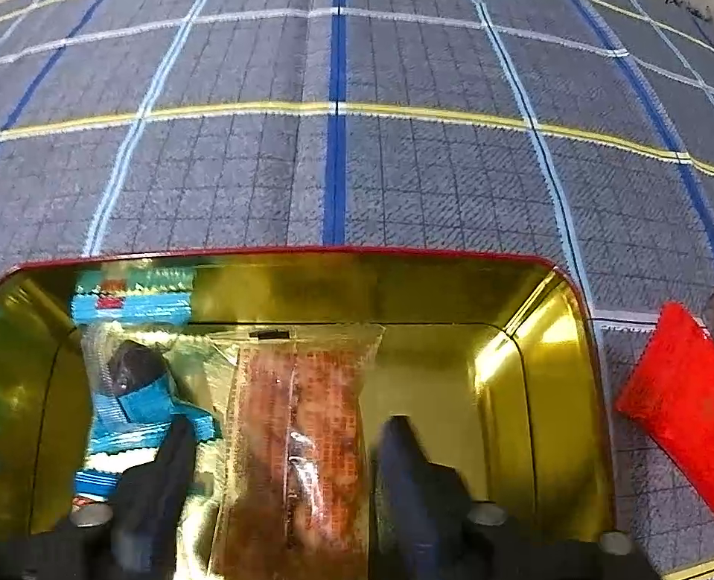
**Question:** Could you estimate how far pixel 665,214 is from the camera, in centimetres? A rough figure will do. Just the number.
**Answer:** 20

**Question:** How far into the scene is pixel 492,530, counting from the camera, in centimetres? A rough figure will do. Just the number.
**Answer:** 7

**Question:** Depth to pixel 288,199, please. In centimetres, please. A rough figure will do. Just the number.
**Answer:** 19

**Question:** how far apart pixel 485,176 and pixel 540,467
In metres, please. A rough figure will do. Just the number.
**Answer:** 0.13

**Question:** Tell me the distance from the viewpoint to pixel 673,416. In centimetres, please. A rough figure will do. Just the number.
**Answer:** 14

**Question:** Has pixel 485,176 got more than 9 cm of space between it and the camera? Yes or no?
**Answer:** Yes.

